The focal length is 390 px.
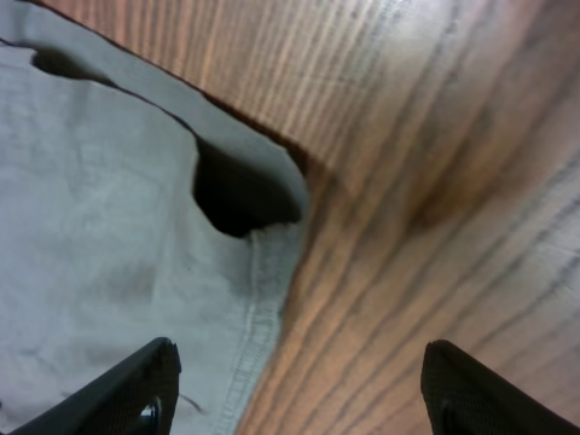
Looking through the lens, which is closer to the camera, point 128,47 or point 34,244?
point 128,47

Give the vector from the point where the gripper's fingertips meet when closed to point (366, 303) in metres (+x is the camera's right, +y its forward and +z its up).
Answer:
(0.025, 0.044, 0.004)

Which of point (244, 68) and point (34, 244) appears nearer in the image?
point (244, 68)

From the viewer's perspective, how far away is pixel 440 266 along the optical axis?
11.9cm

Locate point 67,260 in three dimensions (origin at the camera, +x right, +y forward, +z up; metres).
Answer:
(-0.118, 0.211, -0.023)

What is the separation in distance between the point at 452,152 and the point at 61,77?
136 mm

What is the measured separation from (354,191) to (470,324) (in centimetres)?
5.8

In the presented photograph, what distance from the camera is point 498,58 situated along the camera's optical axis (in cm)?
8.6

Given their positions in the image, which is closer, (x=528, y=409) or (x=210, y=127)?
(x=528, y=409)

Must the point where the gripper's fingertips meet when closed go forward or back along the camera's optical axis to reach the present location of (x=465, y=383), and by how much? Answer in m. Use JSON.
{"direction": "back", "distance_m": 0.023}

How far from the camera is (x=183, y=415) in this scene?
0.771 ft

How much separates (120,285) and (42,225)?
52 millimetres

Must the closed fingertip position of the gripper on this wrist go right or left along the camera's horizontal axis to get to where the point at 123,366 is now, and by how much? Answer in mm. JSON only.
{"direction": "left", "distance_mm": 34}

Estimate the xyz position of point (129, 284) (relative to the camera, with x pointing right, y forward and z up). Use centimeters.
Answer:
(-7.8, 19.2, -3.3)

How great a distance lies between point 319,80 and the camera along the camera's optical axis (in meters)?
0.106

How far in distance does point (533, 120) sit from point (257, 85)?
7.3cm

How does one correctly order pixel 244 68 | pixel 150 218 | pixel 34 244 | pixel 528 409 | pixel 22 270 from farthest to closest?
pixel 22 270, pixel 34 244, pixel 150 218, pixel 244 68, pixel 528 409

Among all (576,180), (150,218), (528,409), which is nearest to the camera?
(528,409)

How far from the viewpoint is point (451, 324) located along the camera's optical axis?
128 millimetres

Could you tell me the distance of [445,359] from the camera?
82 mm

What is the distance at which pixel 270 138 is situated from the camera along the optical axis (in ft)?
0.400

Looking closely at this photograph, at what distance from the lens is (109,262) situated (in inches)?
7.62

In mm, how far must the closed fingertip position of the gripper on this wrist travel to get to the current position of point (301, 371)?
89

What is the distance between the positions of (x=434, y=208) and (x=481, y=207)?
0.040 feet

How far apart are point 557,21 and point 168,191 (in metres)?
0.127

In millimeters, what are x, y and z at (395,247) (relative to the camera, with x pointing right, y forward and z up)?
(33, 122, -9)

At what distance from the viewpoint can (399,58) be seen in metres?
0.095
